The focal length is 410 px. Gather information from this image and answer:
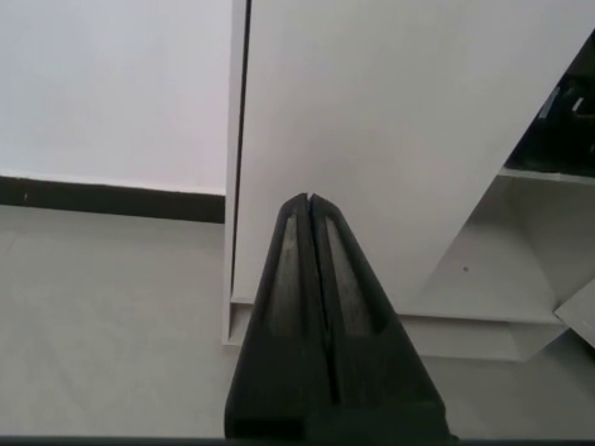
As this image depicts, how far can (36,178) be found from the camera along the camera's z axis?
29.28 inches

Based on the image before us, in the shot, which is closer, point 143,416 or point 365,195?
point 365,195

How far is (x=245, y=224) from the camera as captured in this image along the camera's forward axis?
45.3 cm

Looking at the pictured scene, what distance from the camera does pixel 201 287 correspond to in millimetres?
738

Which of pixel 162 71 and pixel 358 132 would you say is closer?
pixel 358 132

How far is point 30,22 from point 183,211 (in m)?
0.394

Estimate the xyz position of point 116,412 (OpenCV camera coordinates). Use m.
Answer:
(-0.269, 0.282, 0.587)

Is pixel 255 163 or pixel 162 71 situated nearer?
pixel 255 163

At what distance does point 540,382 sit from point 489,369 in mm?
93

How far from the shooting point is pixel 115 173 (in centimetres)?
75.1

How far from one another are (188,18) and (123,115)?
8.04 inches

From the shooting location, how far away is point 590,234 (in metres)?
0.628

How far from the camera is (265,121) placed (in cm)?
36.2

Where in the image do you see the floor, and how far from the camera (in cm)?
(38, 324), 64.8 cm

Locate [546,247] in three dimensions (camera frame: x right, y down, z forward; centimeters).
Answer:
(42.5, 4.1, 71.8)

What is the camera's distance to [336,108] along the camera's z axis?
0.358 metres

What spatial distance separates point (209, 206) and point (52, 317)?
0.336 m

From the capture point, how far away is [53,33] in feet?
1.893
